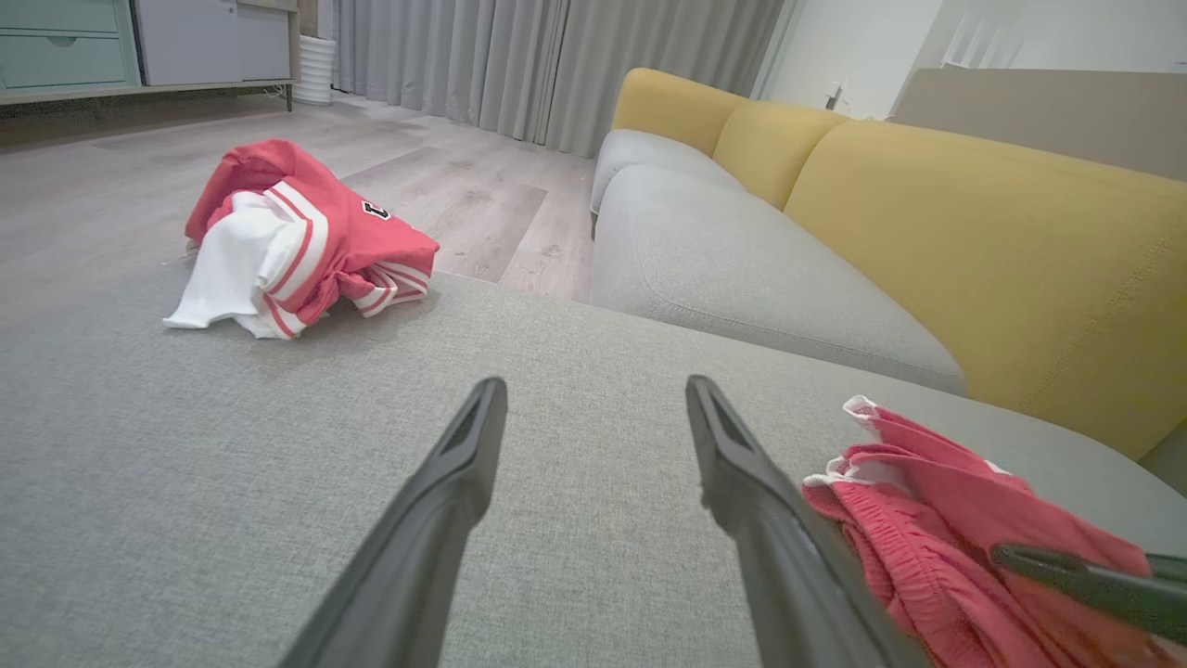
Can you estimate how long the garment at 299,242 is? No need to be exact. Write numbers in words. twenty-one centimetres
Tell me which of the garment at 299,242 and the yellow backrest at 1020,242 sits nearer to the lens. the garment
